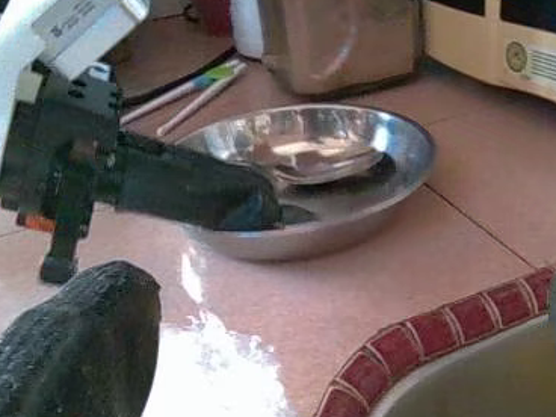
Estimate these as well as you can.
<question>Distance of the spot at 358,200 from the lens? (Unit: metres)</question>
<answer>0.340 metres.</answer>
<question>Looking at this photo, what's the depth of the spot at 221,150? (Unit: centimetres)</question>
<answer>The spot at 221,150 sits about 39.2 centimetres away.</answer>
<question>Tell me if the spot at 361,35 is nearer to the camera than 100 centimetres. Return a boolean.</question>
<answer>True</answer>
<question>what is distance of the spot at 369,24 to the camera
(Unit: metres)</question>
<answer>0.464 metres or so.</answer>
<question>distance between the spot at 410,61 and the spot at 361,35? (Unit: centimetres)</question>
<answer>My estimate is 4.8 centimetres.</answer>
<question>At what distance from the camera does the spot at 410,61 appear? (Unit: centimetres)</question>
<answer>The camera is 48.6 centimetres from the spot at 410,61.</answer>
